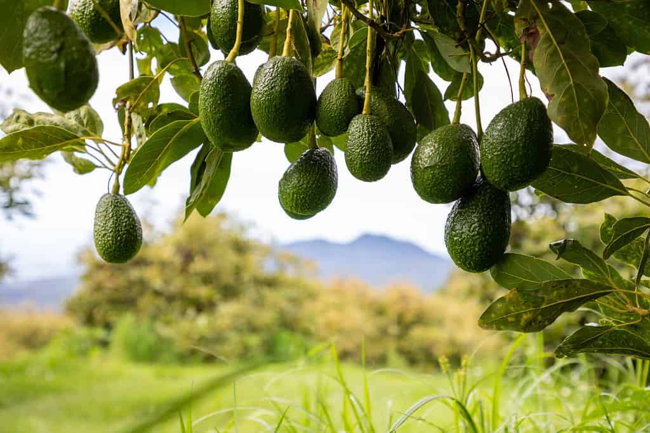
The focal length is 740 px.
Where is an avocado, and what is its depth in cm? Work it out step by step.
Pixel: (59, 59)
Opposite edges: (39, 7), (76, 108)
Span in pixels = sqrt((76 - 39)**2 + (108 - 7)**2) = 108 px
Actual span ~ 9.3 cm
Depth = focal length * actual span / span in pixels = 740 * 9.3 / 108 = 63.7 cm
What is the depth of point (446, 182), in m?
0.803
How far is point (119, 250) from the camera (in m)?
0.955
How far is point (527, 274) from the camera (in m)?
0.899
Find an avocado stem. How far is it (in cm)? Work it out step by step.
Pixel: (341, 42)
Opposite edges: (339, 77), (344, 4)
Span in pixels = sqrt((344 - 339)**2 + (77 - 4)**2) = 73 px
Actual span ~ 8.6 cm
Depth = focal length * actual span / span in pixels = 740 * 8.6 / 73 = 87.2 cm
